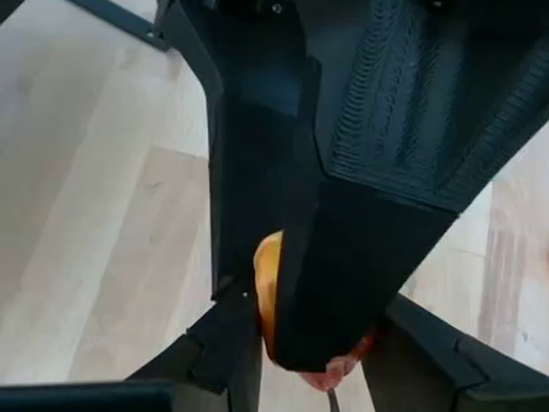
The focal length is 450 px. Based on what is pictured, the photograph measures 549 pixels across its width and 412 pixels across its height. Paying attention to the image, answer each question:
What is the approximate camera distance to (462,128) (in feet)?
0.217

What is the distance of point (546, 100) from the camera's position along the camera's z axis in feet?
0.220

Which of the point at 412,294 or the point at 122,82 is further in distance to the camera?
the point at 122,82

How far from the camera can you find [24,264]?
27.3 centimetres

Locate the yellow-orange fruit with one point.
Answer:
[266, 293]

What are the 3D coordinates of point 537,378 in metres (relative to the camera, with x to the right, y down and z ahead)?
(0.036, 0.023, 0.061)

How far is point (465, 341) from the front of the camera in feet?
0.234

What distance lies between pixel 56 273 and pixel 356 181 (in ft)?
0.851

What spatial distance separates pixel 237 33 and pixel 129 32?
260 mm

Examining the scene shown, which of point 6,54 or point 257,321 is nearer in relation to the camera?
point 257,321

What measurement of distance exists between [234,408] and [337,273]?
0.083 feet

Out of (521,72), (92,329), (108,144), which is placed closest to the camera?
(521,72)

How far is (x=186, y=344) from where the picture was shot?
7.1 centimetres

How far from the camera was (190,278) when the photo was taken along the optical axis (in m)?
0.278

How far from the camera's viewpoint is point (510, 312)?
0.941 ft

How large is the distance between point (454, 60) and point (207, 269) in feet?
0.767

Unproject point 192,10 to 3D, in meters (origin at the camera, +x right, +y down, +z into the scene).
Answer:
(-0.019, -0.046, 0.105)

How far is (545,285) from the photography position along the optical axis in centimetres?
29.5
